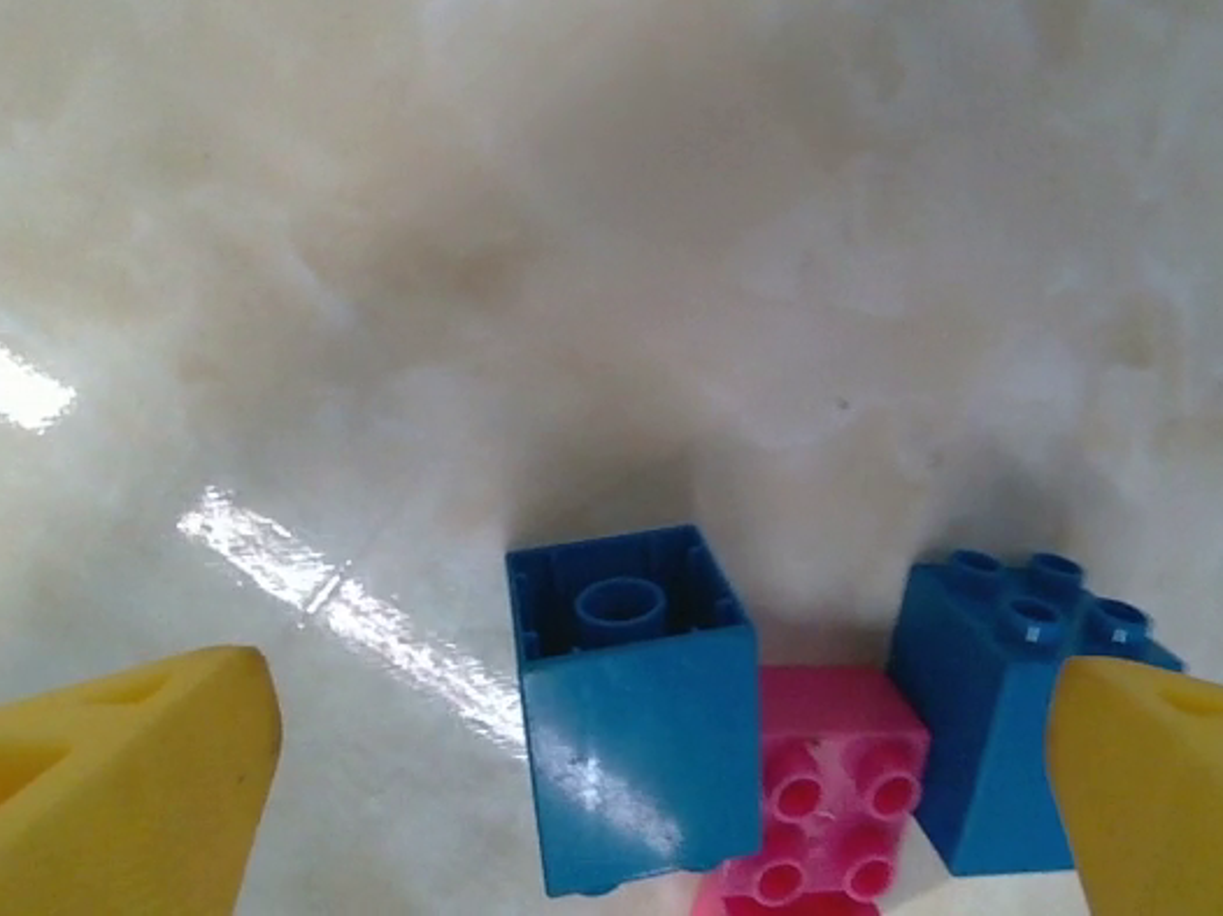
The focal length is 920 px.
Question: Is the blue lego located at column 635, row 638 found to the left or right of the pink lego located at column 842, row 740 in this wrist-cam image?
Answer: left

Question: Would the robot find the blue lego located at column 635, row 638 too wide for its fingers, which open to 0.05 metres?
Answer: no

